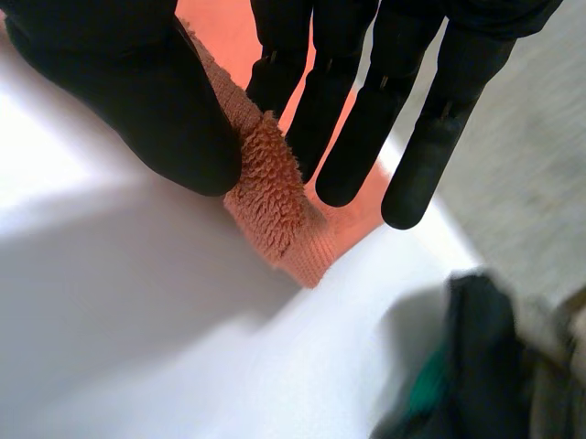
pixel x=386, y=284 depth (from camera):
25.7 centimeters
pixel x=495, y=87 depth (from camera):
44.2 centimeters
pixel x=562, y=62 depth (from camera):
40.4 centimeters
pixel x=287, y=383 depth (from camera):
17.4 centimeters
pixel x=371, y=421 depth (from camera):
19.5 centimeters
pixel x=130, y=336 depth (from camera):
14.3 centimeters
